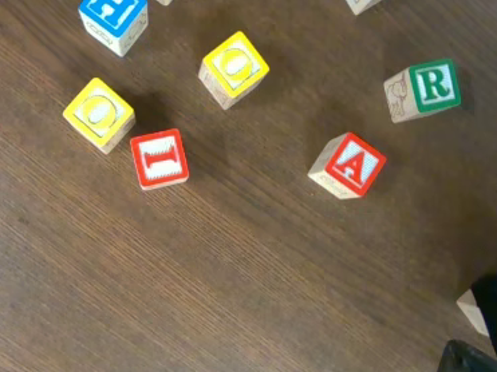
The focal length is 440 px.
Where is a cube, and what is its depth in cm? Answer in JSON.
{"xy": [236, 68], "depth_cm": 26.1}
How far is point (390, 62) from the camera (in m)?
0.30
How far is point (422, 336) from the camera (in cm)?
30.3
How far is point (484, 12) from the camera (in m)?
0.31
